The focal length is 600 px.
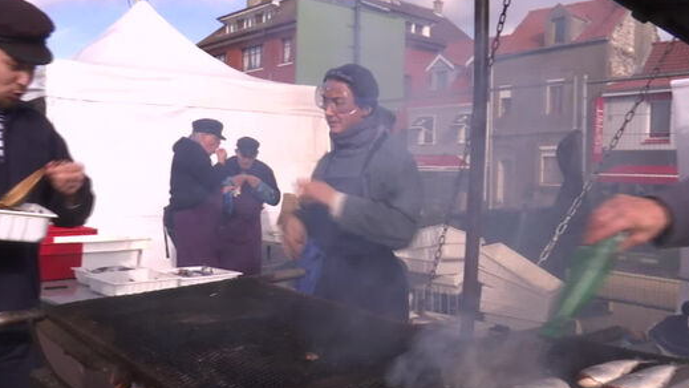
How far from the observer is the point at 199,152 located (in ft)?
18.4

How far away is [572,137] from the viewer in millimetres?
7807

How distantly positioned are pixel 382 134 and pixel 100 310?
1.58 metres

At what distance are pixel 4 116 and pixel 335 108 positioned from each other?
1502 mm

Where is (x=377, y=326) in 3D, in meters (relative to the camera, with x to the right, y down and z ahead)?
(0.13, 0.50, 2.27)

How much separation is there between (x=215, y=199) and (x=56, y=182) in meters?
3.34

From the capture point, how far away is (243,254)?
5736mm

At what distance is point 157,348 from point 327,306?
0.82 meters

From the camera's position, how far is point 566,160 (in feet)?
25.1

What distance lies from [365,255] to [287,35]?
10834 millimetres

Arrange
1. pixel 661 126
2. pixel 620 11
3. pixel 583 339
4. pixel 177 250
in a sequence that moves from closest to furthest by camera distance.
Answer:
pixel 583 339 < pixel 177 250 < pixel 661 126 < pixel 620 11

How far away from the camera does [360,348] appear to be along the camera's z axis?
6.56 feet

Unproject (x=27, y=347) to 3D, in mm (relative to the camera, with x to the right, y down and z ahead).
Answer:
(-1220, 590, 2261)

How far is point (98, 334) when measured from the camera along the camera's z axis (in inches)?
83.7

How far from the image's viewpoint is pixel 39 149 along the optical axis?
2336 mm

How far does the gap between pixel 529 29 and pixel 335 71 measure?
107ft

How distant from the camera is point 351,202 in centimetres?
278

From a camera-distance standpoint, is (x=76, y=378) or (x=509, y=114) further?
(x=509, y=114)

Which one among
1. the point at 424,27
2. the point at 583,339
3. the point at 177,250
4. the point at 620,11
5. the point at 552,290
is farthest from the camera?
the point at 620,11

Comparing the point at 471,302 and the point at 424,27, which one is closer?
the point at 471,302

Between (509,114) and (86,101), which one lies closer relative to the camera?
(86,101)

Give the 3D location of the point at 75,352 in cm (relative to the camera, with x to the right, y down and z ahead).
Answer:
(-100, 59, 219)

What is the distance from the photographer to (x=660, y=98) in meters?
15.6
